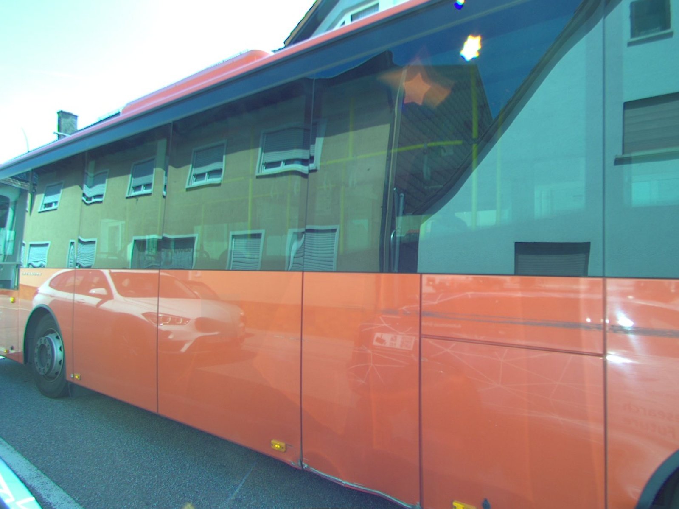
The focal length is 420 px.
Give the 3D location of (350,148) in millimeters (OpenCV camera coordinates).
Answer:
(67, -638, 2627)

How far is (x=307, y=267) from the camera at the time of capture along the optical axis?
2.51m

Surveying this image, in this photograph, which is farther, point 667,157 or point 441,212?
point 441,212

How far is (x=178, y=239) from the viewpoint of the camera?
332 centimetres

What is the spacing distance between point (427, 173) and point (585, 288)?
885mm

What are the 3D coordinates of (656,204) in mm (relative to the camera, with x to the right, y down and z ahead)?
(1155, -178, 1578)

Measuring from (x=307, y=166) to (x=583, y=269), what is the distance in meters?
4.13

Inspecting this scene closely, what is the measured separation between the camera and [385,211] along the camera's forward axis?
2196 mm

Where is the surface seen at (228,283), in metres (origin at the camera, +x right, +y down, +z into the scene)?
(-0.76, 0.20, 2.89)

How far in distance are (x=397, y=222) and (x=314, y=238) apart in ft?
1.83

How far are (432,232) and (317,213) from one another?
0.75m

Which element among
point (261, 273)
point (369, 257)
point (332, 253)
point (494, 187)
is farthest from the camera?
point (261, 273)

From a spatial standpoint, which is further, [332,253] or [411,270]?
[332,253]

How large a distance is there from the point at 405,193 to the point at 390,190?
0.26ft

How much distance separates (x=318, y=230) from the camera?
254 centimetres

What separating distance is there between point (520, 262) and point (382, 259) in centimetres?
66

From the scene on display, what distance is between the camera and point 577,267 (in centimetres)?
170

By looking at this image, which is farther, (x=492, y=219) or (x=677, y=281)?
(x=492, y=219)

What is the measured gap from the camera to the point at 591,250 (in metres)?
1.66

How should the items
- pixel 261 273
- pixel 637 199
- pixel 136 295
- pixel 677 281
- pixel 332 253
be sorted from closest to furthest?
1. pixel 677 281
2. pixel 637 199
3. pixel 332 253
4. pixel 261 273
5. pixel 136 295

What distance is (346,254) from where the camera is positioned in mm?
2331

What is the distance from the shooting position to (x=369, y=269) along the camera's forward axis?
7.25 feet

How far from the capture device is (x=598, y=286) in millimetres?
1666
